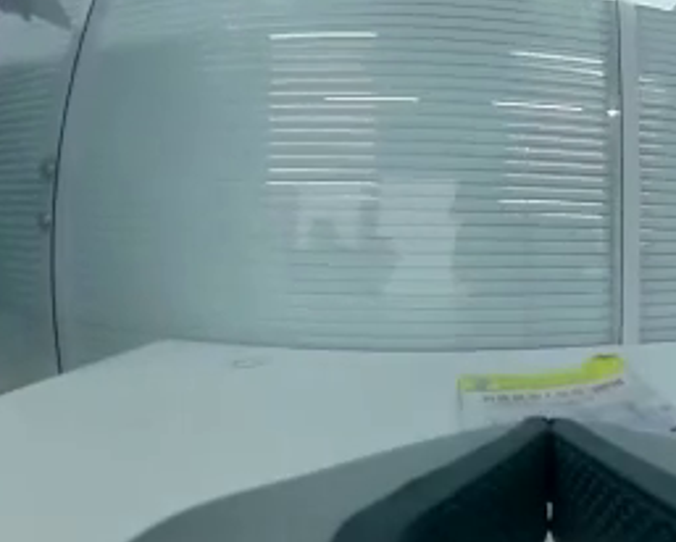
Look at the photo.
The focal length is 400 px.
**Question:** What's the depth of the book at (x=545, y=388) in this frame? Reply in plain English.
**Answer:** The depth is 364 millimeters.

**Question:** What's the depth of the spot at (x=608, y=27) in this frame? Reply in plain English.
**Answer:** The depth is 486 millimeters.

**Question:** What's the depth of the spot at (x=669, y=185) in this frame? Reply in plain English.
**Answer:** The depth is 480 millimeters.

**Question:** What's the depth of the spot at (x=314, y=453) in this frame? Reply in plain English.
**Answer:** The depth is 344 millimeters.

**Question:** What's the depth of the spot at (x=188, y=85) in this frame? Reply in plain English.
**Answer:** The depth is 715 millimeters.

